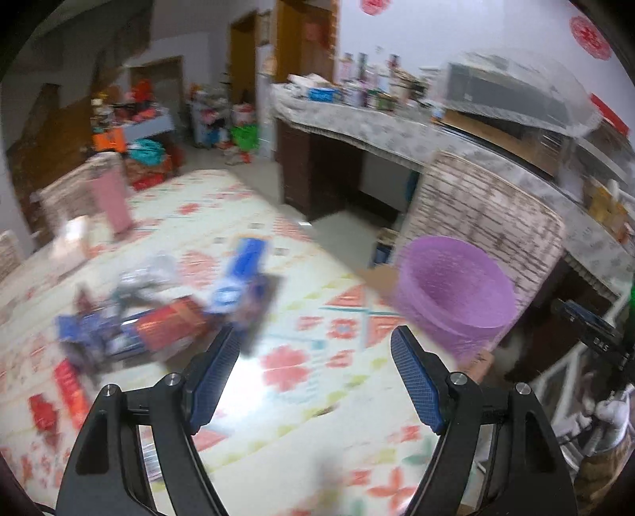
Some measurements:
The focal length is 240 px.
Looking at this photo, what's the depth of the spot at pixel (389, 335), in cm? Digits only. 28.0
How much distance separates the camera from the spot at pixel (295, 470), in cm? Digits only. 16.5
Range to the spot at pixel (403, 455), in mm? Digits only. 172
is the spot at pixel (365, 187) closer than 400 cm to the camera yes
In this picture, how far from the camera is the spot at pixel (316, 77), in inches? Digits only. 56.8
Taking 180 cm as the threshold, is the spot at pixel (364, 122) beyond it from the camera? no
